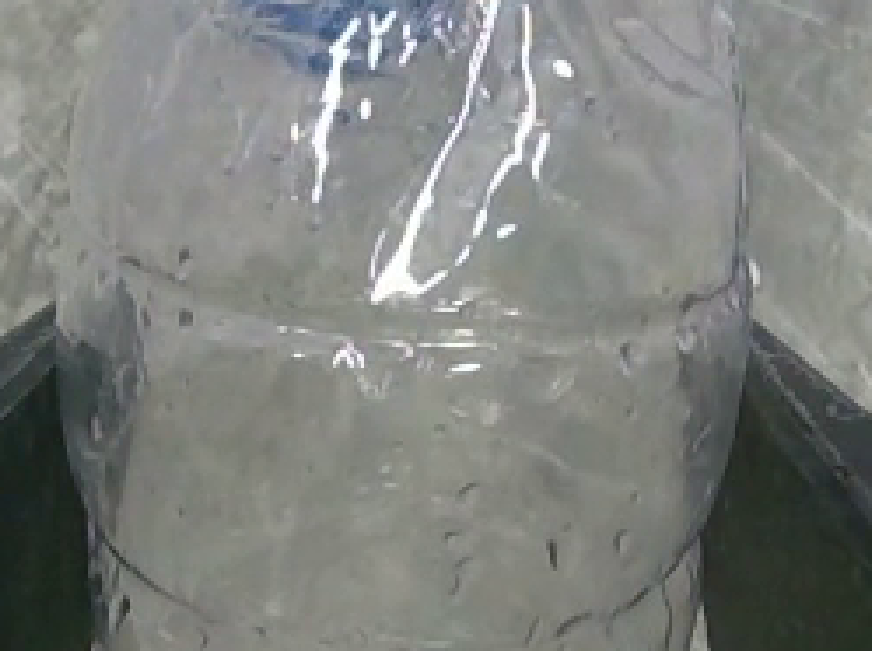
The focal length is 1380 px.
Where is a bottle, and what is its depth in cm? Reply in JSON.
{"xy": [407, 236], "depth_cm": 10.2}
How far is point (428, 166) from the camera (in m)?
0.101
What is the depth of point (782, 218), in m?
0.495
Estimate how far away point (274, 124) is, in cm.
10.3
